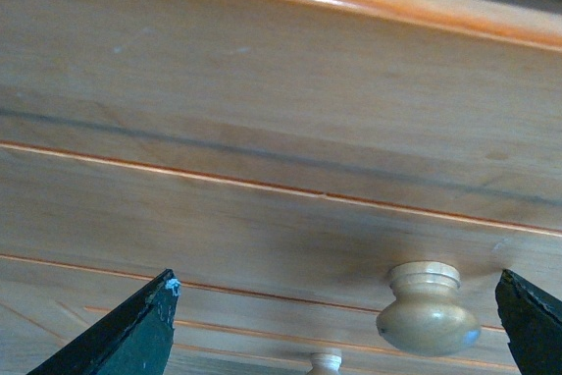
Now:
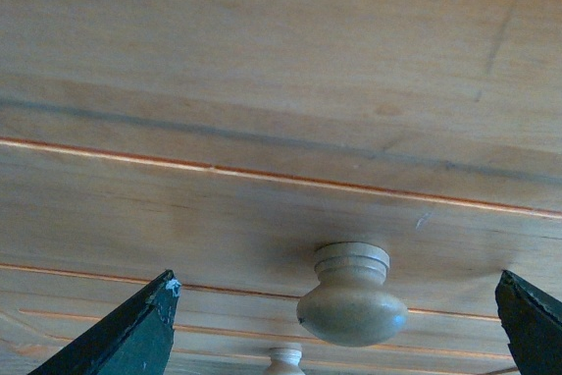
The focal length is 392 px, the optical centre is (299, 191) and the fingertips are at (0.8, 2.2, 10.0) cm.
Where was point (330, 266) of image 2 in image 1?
[409, 282]
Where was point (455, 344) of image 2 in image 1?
[495, 357]
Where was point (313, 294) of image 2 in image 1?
[393, 307]
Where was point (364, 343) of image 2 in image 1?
[437, 354]
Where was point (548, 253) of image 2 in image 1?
out of view
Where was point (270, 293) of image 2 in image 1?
[333, 303]
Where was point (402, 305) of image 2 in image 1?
[476, 321]
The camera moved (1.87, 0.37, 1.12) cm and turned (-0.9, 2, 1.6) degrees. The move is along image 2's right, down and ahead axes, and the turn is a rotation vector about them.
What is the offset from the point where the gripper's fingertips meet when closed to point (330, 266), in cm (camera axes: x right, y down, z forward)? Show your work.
Same point in image 1: (409, 282)
Lens distortion: small
Corrected for the turn = (409, 282) rotated by (0.9, -2, -1.6) degrees = (396, 272)
Parallax in x = 396 - 330 = 66 px
Pixels from centre = 396 - 299 = 97 px
Depth = (focal length * move right - pixels from centre * move ahead) / parallax = (392 * 1.87 - 97 * 1.12) / 66 = (733.04 - 108.64) / 66 = 624.4 / 66 = 9.5 cm
Right of the camera = (x - centre x) * depth / focal length = (330 - 299) * 9.5 / 392 = 0.8 cm
Down from the camera = (y - centre y) * depth / focal length = (266 - 191) * 9.5 / 392 = 1.8 cm
From the fingertips = (right, down, depth) - fingertips = (0.8, 1.8, 9.5) - (0.8, 2.2, 10.0) = (0.0, -0.4, -0.5) cm
Is that point where the fingertips would close? yes
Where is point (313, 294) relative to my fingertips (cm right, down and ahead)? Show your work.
Same point in image 1: (393, 307)
Lens distortion: small
Corrected for the turn = (393, 307) rotated by (0.9, -2, -1.6) degrees = (381, 297)
Parallax in x = 381 - 313 = 68 px
Pixels from centre = 381 - 299 = 82 px
Depth = (focal length * move right - pixels from centre * move ahead) / parallax = (392 * 1.87 - 82 * 1.12) / 68 = (733.04 - 91.84) / 68 = 641.2 / 68 = 9.4 cm
Right of the camera = (x - centre x) * depth / focal length = (313 - 299) * 9.4 / 392 = 0.3 cm
Down from the camera = (y - centre y) * depth / focal length = (294 - 191) * 9.4 / 392 = 2.5 cm
From the fingertips = (right, down, depth) - fingertips = (0.3, 2.5, 9.4) - (0.8, 2.2, 10.0) = (-0.5, 0.3, -0.6) cm
Is that point where the fingertips would close? yes
